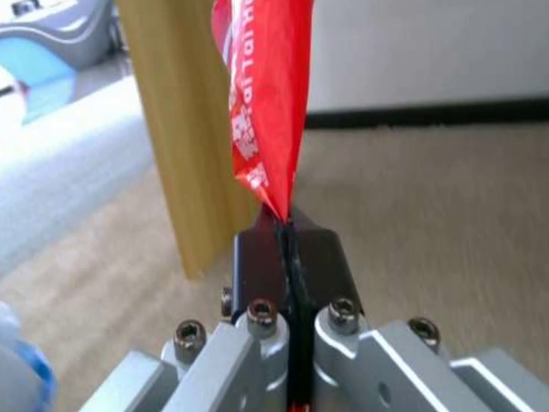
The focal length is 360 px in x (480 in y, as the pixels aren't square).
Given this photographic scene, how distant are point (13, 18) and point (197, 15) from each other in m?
5.168

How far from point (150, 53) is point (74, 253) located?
1.929ft

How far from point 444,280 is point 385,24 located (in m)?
0.634

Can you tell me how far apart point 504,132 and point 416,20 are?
31.1 centimetres

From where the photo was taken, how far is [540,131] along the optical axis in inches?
36.34

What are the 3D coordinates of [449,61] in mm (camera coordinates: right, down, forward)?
(460, -285, 996)

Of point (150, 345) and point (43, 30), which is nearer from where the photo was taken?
point (150, 345)

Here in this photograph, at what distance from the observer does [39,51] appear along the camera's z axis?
4.609 meters

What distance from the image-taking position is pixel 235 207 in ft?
2.759

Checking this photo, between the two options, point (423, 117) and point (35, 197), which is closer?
point (423, 117)

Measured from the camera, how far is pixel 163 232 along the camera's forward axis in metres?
0.955

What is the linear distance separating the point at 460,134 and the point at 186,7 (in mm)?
741

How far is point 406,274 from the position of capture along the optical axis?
64.9 cm

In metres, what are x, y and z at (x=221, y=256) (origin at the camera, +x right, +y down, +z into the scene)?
(-0.121, 0.085, 0.804)

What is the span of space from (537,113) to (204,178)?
0.820m

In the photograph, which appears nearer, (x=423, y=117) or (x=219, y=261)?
(x=219, y=261)

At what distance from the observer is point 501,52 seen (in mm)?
934

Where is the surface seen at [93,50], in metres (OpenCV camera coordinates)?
(-2.574, -1.659, 4.983)

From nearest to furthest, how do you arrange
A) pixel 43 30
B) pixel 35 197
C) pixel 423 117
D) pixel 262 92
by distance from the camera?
1. pixel 262 92
2. pixel 423 117
3. pixel 35 197
4. pixel 43 30

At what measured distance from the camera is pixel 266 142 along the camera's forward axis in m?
0.124

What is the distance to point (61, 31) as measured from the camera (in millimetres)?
4717

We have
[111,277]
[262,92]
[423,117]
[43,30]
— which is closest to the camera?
[262,92]

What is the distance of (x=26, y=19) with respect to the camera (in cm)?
447.3
